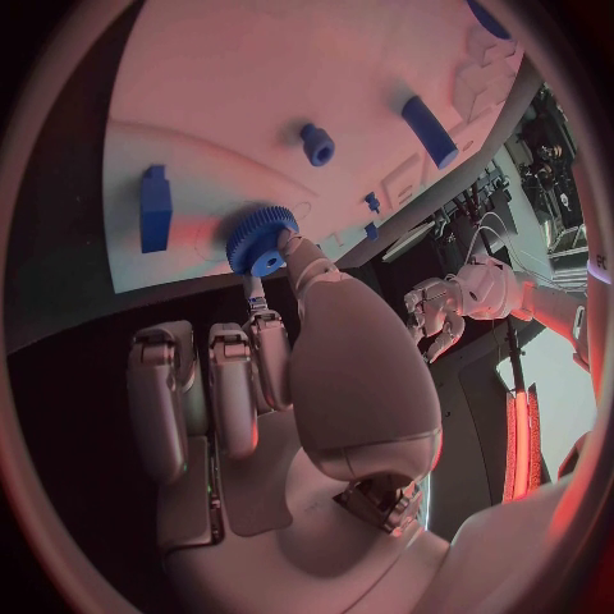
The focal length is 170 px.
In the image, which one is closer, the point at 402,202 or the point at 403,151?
the point at 403,151

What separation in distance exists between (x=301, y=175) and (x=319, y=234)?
11.3 cm

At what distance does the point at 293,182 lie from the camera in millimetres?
109

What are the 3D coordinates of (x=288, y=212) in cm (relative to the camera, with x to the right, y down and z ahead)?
(-1.0, -5.6, 12.2)

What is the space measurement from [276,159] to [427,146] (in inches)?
3.44

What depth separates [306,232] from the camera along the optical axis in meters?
0.189

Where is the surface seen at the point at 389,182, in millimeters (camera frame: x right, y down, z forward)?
(98, -112, 161)

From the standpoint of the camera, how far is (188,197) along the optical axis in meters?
0.075

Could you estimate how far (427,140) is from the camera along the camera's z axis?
6.5 centimetres

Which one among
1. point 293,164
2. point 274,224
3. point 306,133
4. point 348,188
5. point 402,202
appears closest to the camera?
point 306,133

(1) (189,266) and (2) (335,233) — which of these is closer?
(1) (189,266)

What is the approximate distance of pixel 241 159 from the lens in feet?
0.245

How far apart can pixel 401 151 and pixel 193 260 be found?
20.3cm

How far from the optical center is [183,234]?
95 millimetres

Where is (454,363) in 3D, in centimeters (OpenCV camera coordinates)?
(225.5, 67.9, 190.4)

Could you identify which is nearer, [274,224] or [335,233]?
[274,224]

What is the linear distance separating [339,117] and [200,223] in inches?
3.89

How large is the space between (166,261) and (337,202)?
6.33 inches

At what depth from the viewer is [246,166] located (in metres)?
0.081

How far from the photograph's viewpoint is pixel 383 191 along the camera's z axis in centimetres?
18.7

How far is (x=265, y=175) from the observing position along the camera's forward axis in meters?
0.093

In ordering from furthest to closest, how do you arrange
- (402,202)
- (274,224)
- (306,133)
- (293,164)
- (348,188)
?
(402,202) > (348,188) > (274,224) > (293,164) > (306,133)
